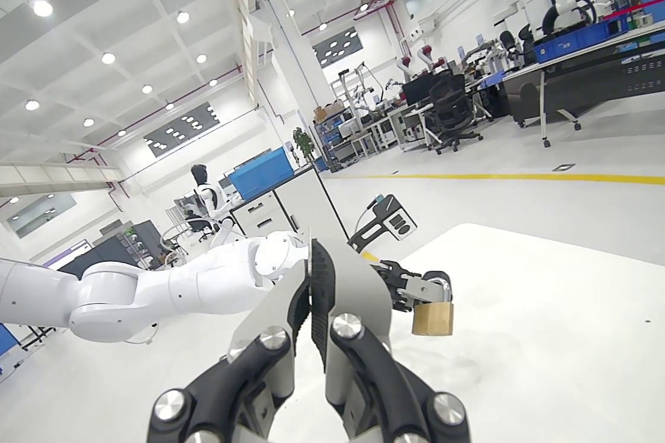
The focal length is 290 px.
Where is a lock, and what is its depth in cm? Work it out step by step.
Pixel: (433, 317)
Opposite edges: (433, 303), (433, 336)
Size in the image = 336 - 303 = 33 px
Real size ≈ 3.6 cm
Distance from the camera = focal length · real size / size in the image = 290 · 3.6 / 33 = 31.6 cm
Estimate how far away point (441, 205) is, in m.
2.78
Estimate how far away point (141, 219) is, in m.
6.45
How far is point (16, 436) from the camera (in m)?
2.69
